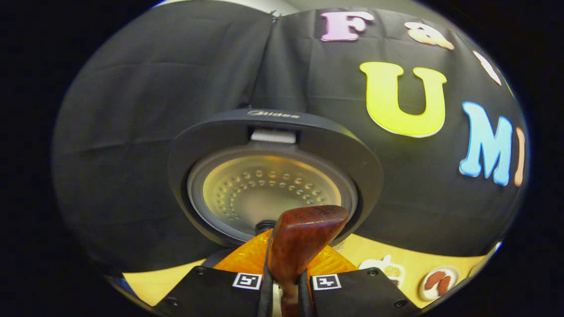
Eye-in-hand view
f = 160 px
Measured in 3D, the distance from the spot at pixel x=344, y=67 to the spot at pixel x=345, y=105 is 18.7 centimeters.
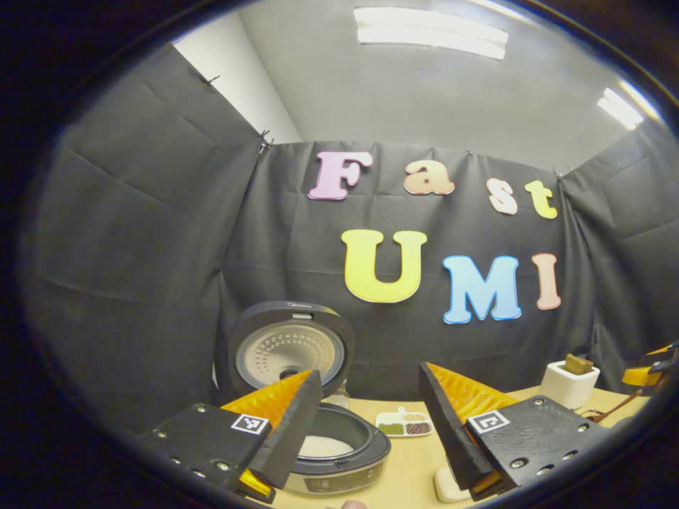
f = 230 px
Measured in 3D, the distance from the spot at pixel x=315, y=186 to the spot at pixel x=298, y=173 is 15.0 centimeters.
